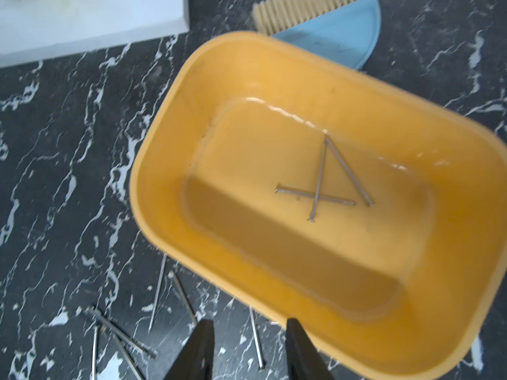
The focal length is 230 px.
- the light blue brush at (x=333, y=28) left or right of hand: Right
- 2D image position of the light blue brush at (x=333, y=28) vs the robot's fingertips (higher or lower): Higher
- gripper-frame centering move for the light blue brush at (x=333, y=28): Right by 0.083 m, then up by 0.132 m
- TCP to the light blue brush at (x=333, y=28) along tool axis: 0.215 m
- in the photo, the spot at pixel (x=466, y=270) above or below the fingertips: Above
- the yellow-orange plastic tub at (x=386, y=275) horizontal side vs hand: Right
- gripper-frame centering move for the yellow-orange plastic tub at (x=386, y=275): Right by 0.120 m, then down by 0.055 m
